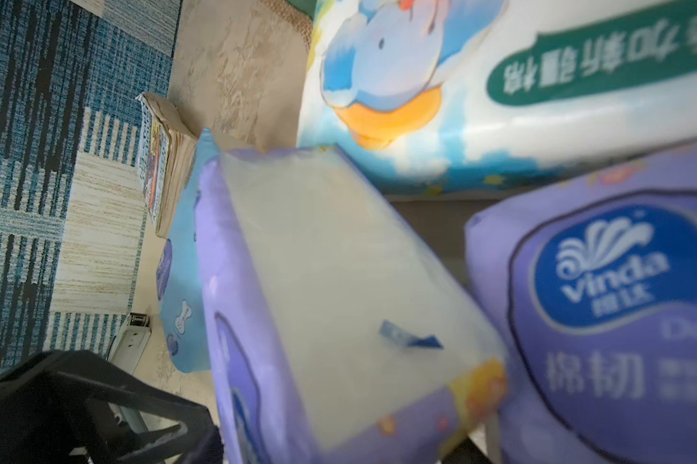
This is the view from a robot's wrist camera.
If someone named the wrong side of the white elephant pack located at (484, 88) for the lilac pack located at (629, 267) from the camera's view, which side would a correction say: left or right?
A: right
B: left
A
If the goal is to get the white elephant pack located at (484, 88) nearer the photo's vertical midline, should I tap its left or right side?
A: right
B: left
A
